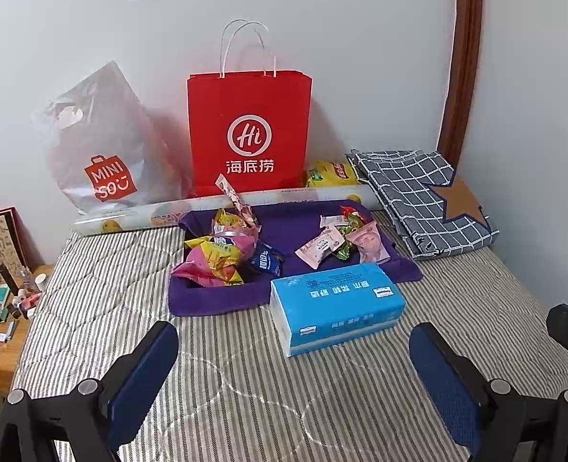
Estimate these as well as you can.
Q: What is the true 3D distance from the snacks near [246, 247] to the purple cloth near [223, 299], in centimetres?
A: 8.2
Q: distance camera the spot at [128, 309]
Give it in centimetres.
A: 38.1
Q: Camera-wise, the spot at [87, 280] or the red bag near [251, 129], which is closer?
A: spot at [87, 280]
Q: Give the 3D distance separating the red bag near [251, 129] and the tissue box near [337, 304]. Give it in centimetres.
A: 36.9
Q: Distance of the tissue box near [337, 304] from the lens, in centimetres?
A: 33.5
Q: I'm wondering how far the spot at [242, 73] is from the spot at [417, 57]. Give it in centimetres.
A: 46.5
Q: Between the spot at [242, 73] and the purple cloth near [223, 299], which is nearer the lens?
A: purple cloth near [223, 299]
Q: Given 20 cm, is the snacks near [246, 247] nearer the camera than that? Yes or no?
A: No
